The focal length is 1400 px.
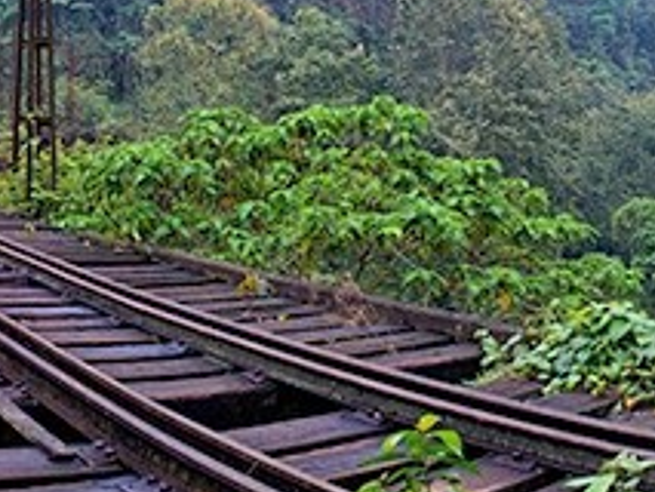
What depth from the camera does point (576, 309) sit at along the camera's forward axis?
6.05 m

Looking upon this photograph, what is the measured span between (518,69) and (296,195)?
29.8m

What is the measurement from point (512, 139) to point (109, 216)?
26.8m

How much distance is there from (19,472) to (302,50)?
3577 centimetres

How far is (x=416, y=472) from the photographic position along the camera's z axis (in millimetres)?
3253

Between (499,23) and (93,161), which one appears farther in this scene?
(499,23)

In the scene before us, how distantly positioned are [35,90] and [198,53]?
3140cm

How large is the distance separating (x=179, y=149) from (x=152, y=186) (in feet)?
2.20

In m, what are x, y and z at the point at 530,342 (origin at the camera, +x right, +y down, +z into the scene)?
(0.84, 0.40, 5.79)

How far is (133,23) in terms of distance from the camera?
203 ft

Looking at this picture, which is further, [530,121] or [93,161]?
[530,121]

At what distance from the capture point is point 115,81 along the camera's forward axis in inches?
2246

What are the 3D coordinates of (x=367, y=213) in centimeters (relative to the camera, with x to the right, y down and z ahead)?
(28, -23, 982)

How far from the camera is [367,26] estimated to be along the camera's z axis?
63.8 meters

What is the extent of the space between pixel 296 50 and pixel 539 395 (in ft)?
114

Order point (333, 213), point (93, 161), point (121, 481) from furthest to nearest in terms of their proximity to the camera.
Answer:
point (93, 161)
point (333, 213)
point (121, 481)

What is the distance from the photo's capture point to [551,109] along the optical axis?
39.6 m

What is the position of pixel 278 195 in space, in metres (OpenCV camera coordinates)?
(-0.36, -0.38, 10.36)

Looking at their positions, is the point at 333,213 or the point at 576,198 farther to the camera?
the point at 576,198

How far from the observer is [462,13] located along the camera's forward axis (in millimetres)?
42642

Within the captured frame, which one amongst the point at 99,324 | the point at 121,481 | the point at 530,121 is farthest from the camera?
the point at 530,121

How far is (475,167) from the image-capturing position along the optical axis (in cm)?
1097

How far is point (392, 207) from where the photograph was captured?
10121 mm
